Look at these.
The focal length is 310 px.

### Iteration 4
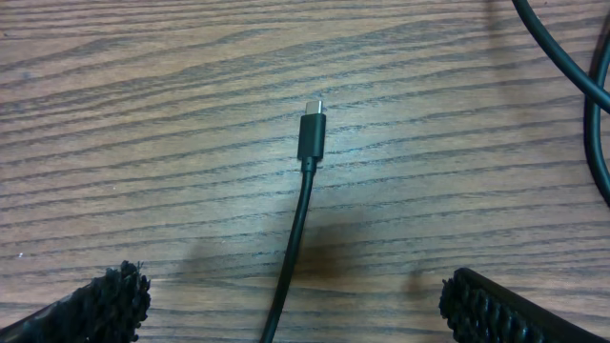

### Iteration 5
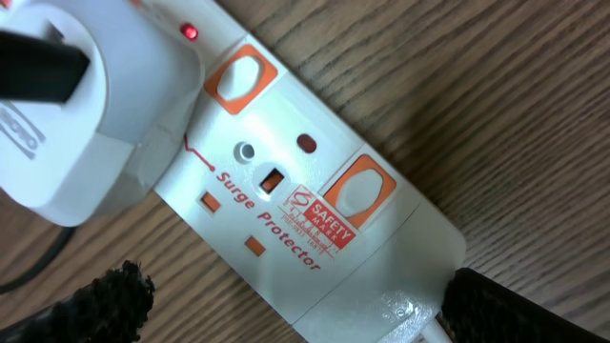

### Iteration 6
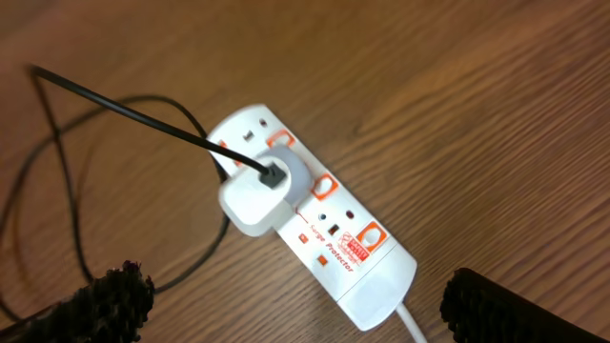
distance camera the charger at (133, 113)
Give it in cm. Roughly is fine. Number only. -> 15
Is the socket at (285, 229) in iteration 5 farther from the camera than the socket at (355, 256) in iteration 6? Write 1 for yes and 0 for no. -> 0
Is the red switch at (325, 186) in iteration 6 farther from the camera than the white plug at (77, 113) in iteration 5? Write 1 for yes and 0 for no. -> 1
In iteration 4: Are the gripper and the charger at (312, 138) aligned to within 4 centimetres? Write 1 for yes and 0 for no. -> 1
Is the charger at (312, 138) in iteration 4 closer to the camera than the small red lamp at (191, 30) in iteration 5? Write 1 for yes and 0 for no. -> 0
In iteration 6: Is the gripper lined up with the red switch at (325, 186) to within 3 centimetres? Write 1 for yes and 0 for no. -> 0
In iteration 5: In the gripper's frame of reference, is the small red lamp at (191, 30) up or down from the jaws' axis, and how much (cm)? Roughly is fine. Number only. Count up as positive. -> 7
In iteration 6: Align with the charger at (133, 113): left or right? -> left
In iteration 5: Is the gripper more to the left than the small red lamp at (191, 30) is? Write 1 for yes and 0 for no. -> 0
